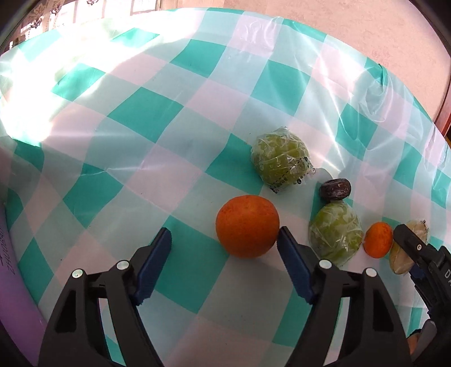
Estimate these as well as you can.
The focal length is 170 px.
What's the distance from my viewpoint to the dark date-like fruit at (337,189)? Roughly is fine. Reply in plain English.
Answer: About 6 in from the camera.
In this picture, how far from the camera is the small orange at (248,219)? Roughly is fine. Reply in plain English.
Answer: Maybe 4 in.
